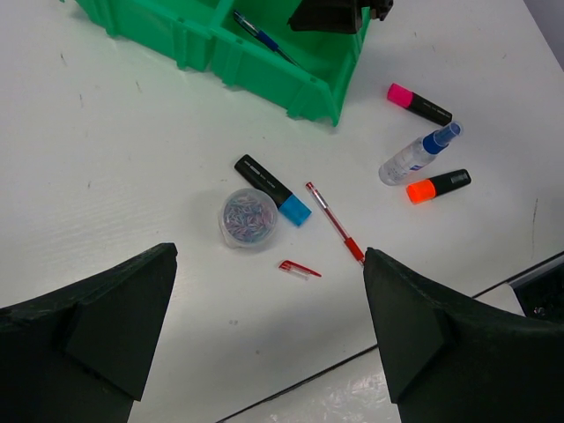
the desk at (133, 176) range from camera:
38.0 centimetres
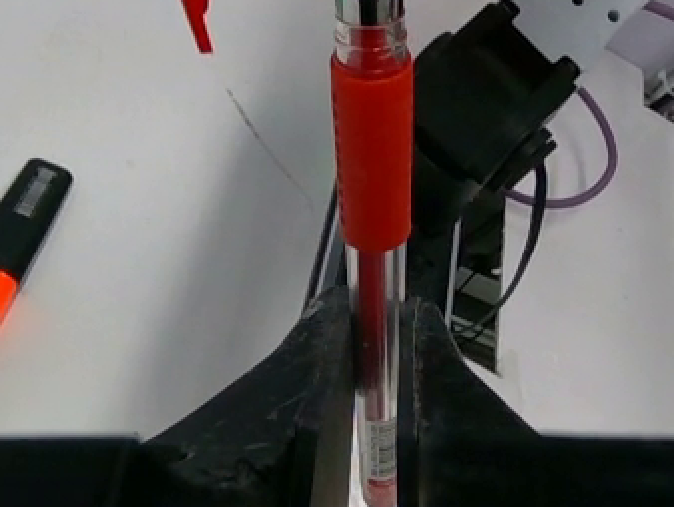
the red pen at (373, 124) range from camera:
9.9 centimetres
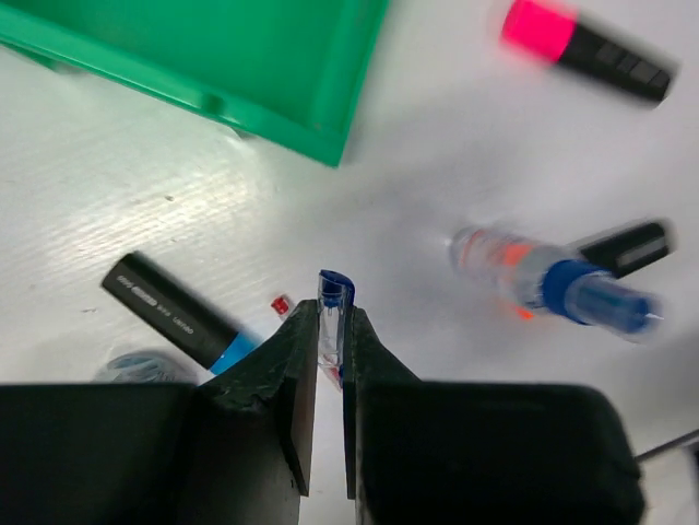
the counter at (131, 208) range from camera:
22.8 centimetres
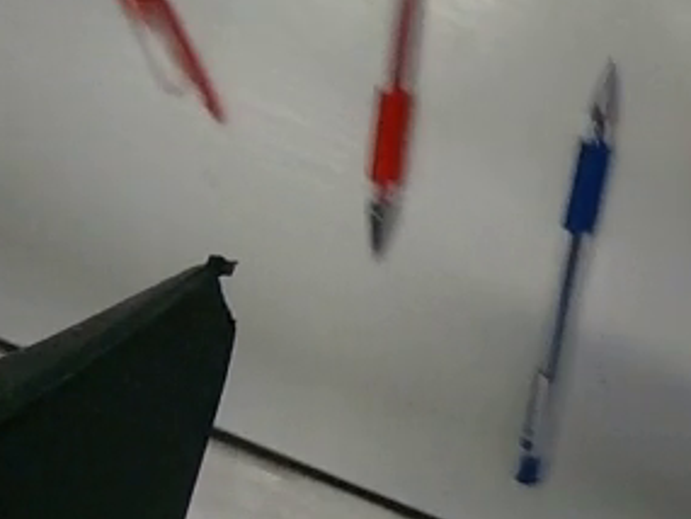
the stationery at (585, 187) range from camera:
29.1 centimetres
